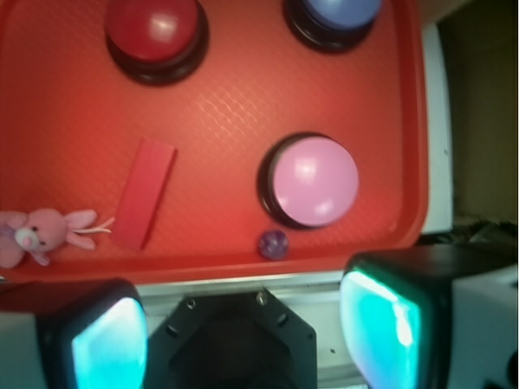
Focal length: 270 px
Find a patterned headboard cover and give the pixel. No patterned headboard cover in this image.
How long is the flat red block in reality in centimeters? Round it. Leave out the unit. 9
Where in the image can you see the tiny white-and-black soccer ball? No tiny white-and-black soccer ball in this image.
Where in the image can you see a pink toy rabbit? (36, 235)
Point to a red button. (155, 27)
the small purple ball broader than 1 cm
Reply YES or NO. YES.
